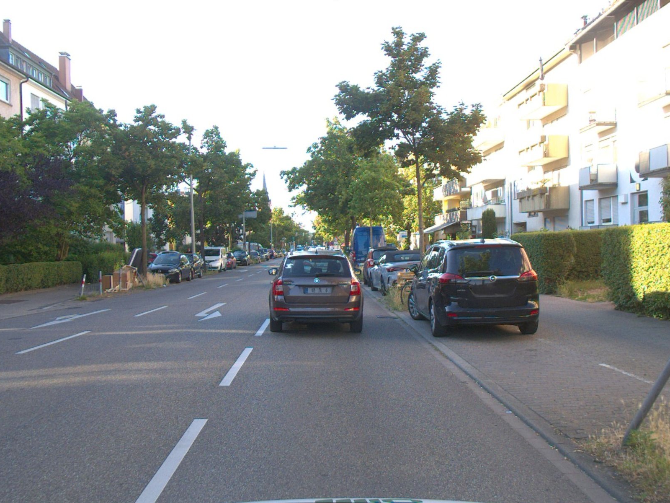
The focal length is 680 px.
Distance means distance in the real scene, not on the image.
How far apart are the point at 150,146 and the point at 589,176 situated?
21.1 metres

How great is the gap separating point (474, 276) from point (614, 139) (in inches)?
985

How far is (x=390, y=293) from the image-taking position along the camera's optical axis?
19.2 meters

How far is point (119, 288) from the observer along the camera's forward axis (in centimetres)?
2813

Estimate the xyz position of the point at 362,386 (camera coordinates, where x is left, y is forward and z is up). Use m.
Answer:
(-0.30, 7.58, -1.44)

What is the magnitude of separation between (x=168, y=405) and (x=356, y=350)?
4191 millimetres

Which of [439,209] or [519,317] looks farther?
[439,209]

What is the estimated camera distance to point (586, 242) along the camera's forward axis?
72.8 ft

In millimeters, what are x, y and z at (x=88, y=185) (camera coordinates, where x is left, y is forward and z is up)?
(10780, 29591, 2744)

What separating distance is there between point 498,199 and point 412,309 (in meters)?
40.4

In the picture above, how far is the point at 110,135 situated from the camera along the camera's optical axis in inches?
1205

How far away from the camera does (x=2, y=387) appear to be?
25.0ft

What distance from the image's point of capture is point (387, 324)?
541 inches

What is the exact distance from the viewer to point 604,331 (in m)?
11.6

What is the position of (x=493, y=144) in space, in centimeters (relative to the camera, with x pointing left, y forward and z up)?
(-1221, 5212, 783)

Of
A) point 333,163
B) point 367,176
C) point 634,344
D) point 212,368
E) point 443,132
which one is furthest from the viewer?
point 333,163

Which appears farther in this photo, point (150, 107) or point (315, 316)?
point (150, 107)

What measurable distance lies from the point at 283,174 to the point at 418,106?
111 feet

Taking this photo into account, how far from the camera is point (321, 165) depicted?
50.5 metres

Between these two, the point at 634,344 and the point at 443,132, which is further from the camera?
the point at 443,132

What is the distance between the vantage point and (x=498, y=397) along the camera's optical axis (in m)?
7.05

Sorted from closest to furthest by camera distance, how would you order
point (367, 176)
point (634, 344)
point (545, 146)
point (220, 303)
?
point (634, 344) → point (220, 303) → point (367, 176) → point (545, 146)

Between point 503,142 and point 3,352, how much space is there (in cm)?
4504
